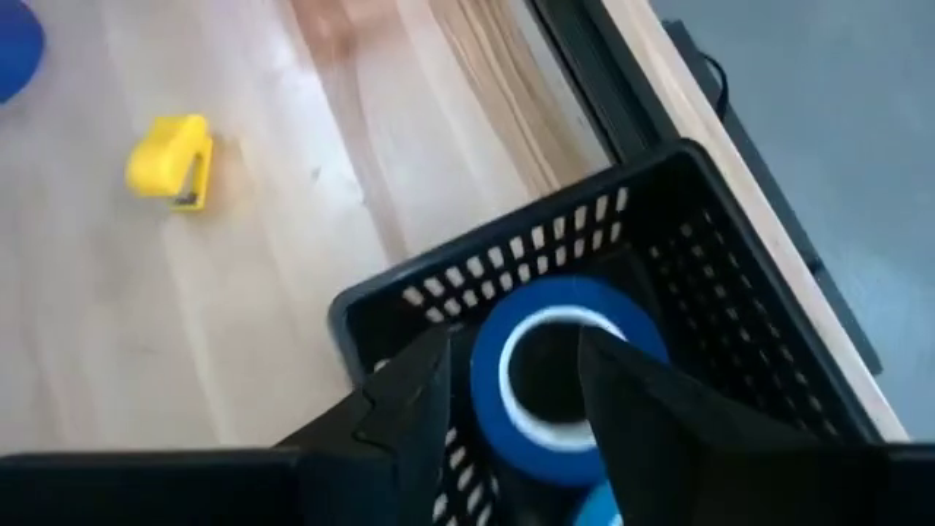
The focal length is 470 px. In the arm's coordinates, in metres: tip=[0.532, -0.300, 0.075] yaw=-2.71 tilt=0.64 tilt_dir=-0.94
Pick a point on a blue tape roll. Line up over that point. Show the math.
Blue tape roll: at (550, 450)
Spot straight below the gripper: (528, 356)
Offset right in the image ≈ 0.007 m
Offset up in the image ≈ -0.028 m
Image right, in the arm's axes = (cos(yaw), sin(yaw)) = (cos(-2.71), sin(-2.71)) = (-0.908, -0.418)
Image up, in the arm's axes = (-sin(yaw), cos(yaw)) = (0.418, -0.908)
Move = offset right × image right + offset up × image up = 0.007 × (-0.908, -0.418) + (-0.028) × (0.418, -0.908) = (-0.018, 0.022) m
Target = tip + move = (0.532, -0.300) + (-0.018, 0.022) = (0.514, -0.278) m
Distance to move = √((-0.018)² + 0.022²) = 0.028 m
Already lined up (within 0.02 m)? 0.028 ≥ 0.02, so no
